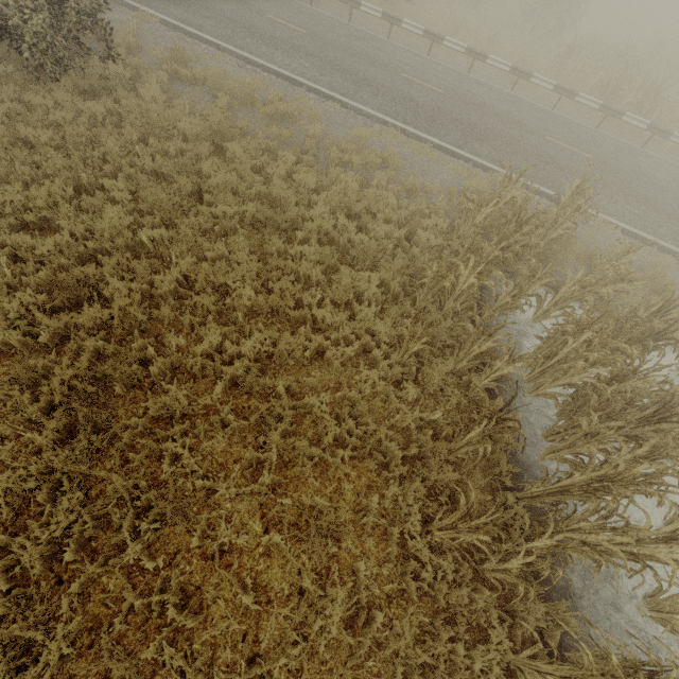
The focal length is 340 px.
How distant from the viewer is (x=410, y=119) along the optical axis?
35.9 feet

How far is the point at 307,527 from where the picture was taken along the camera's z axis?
4.40 metres

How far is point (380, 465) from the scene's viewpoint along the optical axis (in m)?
5.04

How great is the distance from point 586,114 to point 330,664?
21.6m

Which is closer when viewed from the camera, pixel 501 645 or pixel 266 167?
pixel 501 645

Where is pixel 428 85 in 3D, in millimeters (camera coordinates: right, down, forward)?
(3309, -9490, 12680)

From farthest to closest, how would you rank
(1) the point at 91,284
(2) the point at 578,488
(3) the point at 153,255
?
(3) the point at 153,255 > (1) the point at 91,284 > (2) the point at 578,488

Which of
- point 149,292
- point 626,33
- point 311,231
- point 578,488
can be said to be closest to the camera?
point 578,488

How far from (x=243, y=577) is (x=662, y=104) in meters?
21.7

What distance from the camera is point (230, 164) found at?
7480mm

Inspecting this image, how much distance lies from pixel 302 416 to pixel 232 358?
145 cm

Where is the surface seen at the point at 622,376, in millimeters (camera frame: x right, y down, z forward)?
(4470, 579, 5367)

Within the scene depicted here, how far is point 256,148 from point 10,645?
945cm

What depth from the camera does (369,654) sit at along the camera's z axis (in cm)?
385

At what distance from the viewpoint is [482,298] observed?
7555mm

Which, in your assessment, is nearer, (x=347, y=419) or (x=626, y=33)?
(x=347, y=419)

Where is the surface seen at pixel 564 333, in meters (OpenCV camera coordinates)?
(4.12, -0.11, 6.20)

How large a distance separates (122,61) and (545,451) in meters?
14.1

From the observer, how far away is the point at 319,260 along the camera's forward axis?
690cm

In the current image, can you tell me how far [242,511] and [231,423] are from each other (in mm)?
1142

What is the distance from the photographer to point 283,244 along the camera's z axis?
22.1 feet

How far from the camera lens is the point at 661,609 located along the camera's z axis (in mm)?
4566

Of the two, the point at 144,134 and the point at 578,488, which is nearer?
the point at 578,488
